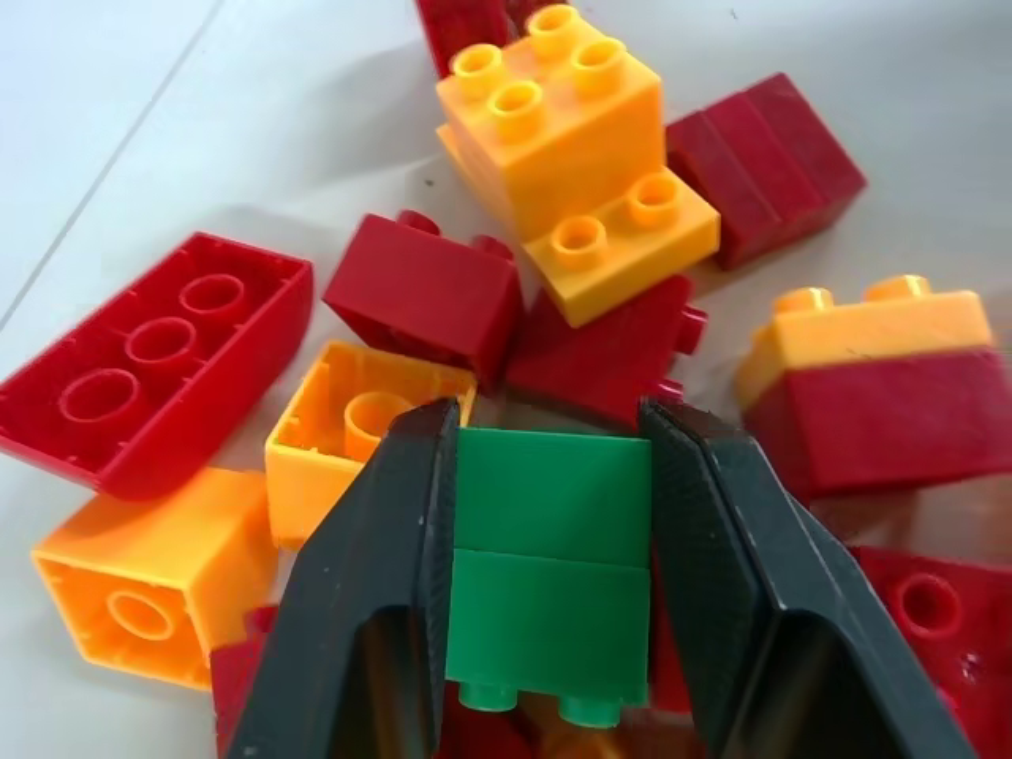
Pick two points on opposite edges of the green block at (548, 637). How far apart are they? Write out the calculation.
Real size: about 1.8 cm
Edges: (544, 691), (556, 561)
Size in pixels = sqrt((556 - 544)^2 + (691 - 561)^2) = 131 px
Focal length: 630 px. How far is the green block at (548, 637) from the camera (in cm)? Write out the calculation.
Depth = focal length * real size / size in pixels = 630 * 1.8 / 131 = 8.7 cm
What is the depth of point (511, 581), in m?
0.089
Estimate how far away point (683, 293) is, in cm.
12.1
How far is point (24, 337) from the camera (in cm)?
16.7
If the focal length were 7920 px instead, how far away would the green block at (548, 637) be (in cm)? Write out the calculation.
Depth = focal length * real size / size in pixels = 7920 * 1.8 / 131 = 108.8 cm
